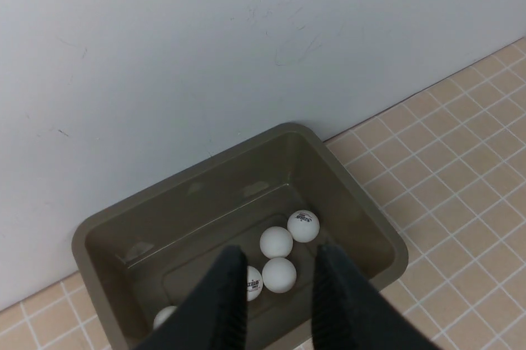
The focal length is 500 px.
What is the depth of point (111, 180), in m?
0.520
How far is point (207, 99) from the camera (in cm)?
51.0
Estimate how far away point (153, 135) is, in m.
0.505
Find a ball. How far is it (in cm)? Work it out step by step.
Pixel: (279, 270)
Opposite edges: (279, 258), (279, 293)
Size in the image = 293 − 258 = 35 px
Actual size ≈ 3.9 cm
Depth = focal length × actual size / size in the image = 500 × 3.9 / 35 = 55.7 cm
